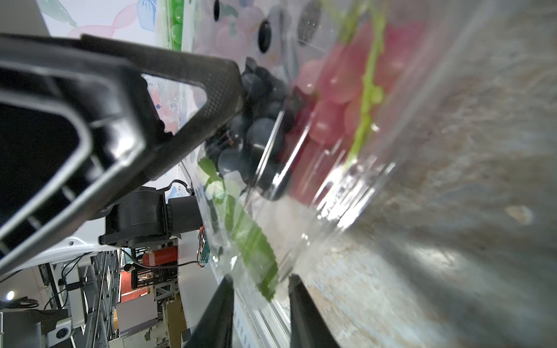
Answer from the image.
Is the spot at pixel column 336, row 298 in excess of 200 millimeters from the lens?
no
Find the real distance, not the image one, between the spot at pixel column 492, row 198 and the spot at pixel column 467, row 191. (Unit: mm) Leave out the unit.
7
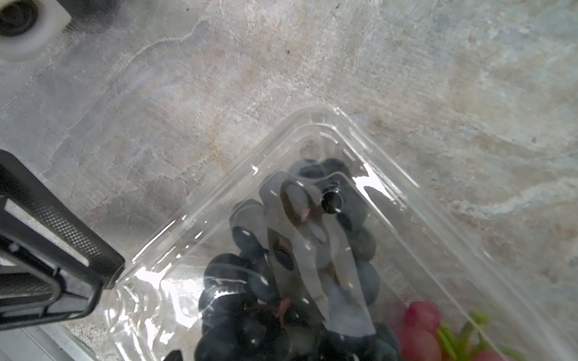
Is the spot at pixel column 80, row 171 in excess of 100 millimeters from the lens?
yes
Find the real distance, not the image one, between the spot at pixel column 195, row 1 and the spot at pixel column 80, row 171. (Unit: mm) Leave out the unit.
157
